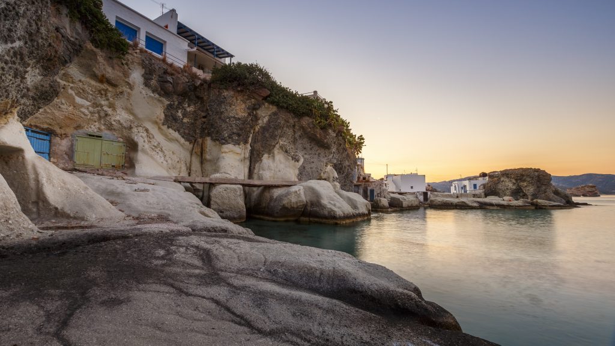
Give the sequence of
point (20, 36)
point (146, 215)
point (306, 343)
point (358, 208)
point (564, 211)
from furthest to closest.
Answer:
point (564, 211) > point (358, 208) > point (146, 215) > point (20, 36) > point (306, 343)

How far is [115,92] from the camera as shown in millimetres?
15133

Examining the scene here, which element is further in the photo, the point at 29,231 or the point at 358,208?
the point at 358,208

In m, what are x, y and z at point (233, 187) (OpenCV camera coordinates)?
(-3.92, 0.78, 15.23)

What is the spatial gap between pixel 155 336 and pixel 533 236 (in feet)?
57.8

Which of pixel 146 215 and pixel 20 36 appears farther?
pixel 146 215

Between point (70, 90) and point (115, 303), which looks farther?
point (70, 90)

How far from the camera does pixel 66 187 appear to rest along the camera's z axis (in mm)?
6715

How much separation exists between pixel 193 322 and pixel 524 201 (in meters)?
46.4

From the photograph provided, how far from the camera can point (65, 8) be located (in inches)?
437

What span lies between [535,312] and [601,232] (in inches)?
676

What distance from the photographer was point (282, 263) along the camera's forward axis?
4145 millimetres

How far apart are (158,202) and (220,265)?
21.4 ft

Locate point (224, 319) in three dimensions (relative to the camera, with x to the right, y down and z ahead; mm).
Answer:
(-748, 1331, 2590)

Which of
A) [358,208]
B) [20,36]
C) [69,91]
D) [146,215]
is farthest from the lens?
[358,208]

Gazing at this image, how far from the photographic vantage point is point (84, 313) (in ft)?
7.70

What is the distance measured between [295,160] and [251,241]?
16.5 meters

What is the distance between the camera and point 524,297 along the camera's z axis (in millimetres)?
6074

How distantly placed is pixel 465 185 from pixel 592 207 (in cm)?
3662

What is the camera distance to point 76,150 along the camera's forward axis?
13938 mm

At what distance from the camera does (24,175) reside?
20.2ft

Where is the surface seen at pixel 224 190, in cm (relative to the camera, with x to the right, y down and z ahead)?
(-432, 93, 1495)

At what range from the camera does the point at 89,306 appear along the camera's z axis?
8.10ft
